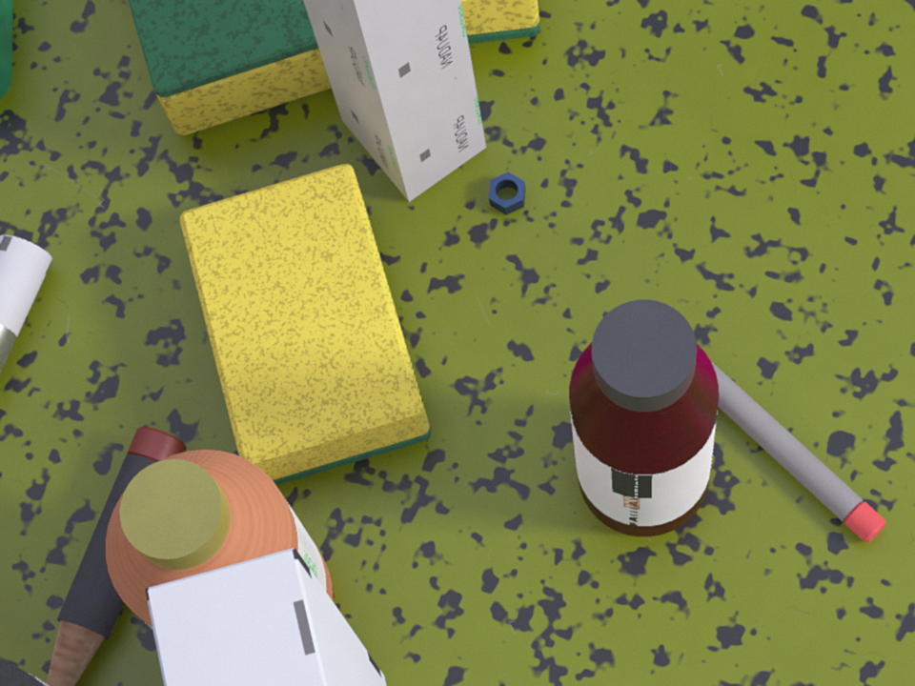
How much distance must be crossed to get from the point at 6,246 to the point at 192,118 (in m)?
0.084

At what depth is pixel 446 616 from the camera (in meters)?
0.643

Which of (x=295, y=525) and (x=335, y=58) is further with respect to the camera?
(x=335, y=58)

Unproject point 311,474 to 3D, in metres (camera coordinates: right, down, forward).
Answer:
(-0.052, 0.046, 0.663)

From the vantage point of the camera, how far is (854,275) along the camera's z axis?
673 mm

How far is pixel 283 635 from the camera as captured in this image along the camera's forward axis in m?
0.464

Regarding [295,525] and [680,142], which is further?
[680,142]

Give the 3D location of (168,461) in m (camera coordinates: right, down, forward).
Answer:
(-0.084, 0.035, 0.546)

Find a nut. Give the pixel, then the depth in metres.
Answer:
[507,183], 0.694 metres

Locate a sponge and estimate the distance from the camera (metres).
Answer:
[304,326], 0.650 metres

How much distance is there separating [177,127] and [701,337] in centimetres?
21.3

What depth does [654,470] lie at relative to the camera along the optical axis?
0.571 metres

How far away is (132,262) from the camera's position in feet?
2.299

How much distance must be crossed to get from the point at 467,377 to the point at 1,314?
6.71 inches

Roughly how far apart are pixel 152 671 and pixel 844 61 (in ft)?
1.109

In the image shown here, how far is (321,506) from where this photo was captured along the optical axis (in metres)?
0.661

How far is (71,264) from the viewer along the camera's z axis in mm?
703

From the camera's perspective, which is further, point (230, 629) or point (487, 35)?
point (487, 35)

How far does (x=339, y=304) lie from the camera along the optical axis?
0.652 metres
